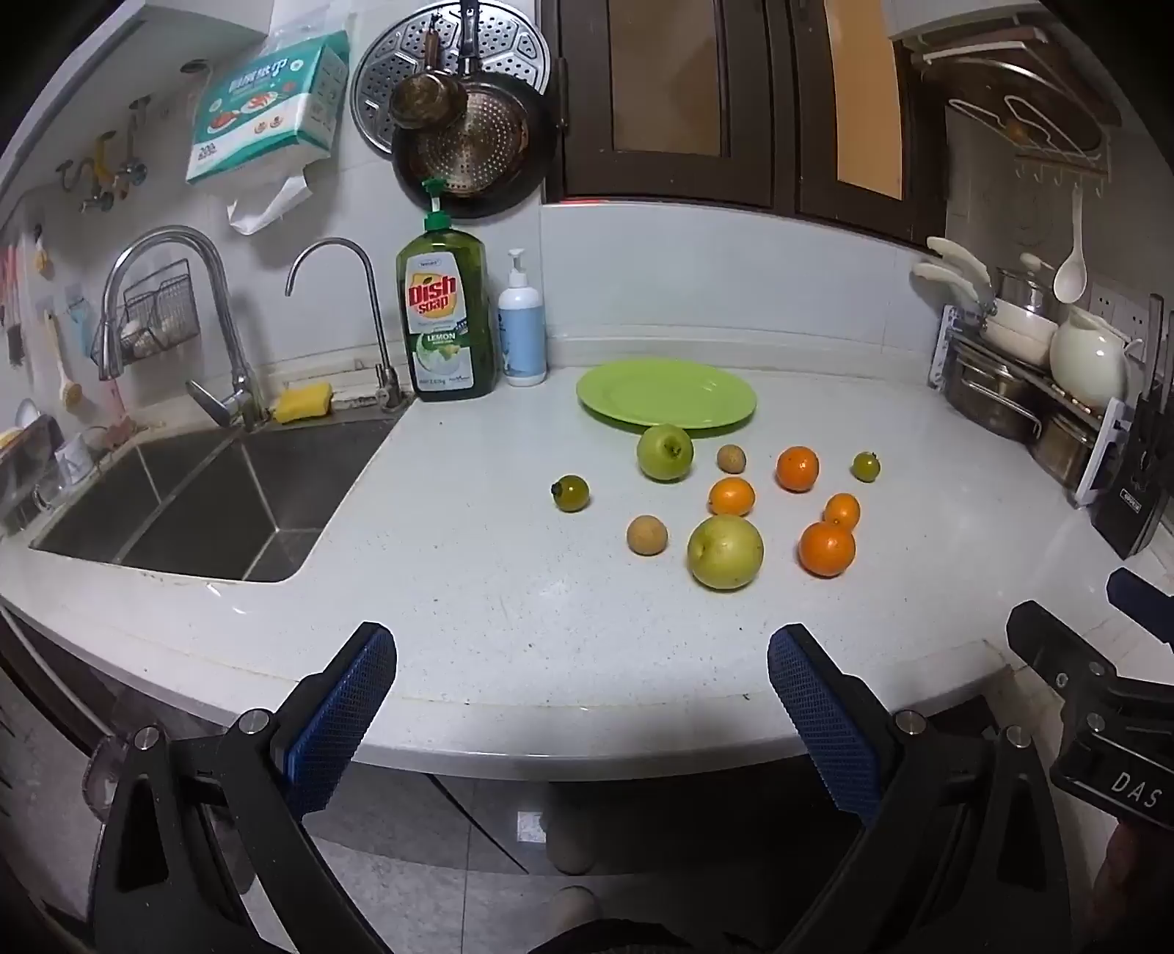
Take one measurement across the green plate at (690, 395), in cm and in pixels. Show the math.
Physical size ~ 22.1 cm
Opposite edges: (578, 384), (756, 400)
Apparent size = sqrt((756 - 578)**2 + (400 - 384)**2) = 179 px
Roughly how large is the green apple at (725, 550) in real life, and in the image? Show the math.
Physical size ~ 4.8 cm
Opposite edges: (725, 514), (725, 589)
Apparent size = 589 - 514 = 75 px
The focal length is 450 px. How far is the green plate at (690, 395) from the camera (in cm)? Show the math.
Depth = focal length * physical size / apparent size = 450 * 22.1 / 179 = 55.6 cm
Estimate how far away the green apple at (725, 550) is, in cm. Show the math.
Depth = focal length * physical size / apparent size = 450 * 4.8 / 75 = 28.8 cm
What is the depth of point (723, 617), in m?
0.271
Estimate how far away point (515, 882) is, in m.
0.611
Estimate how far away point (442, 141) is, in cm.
43.6
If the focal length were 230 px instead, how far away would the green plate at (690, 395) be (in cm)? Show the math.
Depth = focal length * physical size / apparent size = 230 * 22.1 / 179 = 28.4 cm
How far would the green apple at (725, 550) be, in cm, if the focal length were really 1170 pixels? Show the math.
Depth = focal length * physical size / apparent size = 1170 * 4.8 / 75 = 74.9 cm
